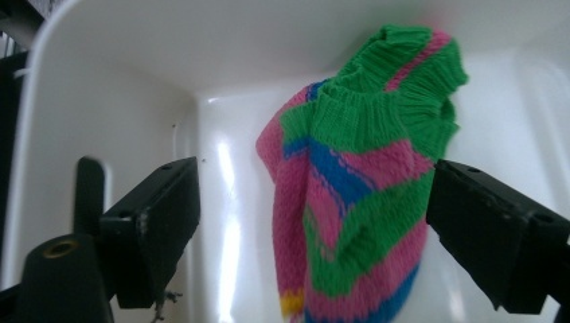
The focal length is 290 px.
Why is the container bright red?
The container isn't red; it's white.
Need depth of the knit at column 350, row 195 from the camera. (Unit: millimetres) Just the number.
135
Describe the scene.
A striped item in green, pink and blue, with a bit of yellow, lies crumpled in a white container. Black gripper fingers reach in from the left and right edges of the view.
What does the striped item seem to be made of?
Knitted yarn
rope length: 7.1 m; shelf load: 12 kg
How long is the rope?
The rope is 7.1 m long.
